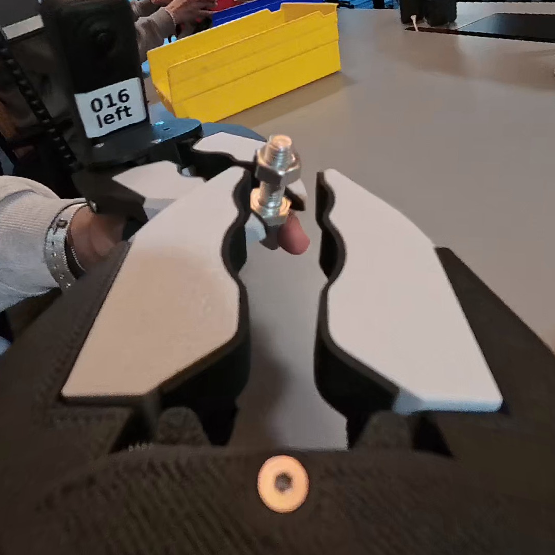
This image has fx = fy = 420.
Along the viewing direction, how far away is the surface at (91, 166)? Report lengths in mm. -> 216
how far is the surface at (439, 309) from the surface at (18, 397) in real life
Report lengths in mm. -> 73
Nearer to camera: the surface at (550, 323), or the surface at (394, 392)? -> surface at (394, 392)
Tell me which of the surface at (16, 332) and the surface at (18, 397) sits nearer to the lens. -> surface at (18, 397)
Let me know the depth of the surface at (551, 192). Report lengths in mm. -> 297
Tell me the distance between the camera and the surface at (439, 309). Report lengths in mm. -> 82
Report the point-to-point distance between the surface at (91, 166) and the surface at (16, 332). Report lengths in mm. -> 307
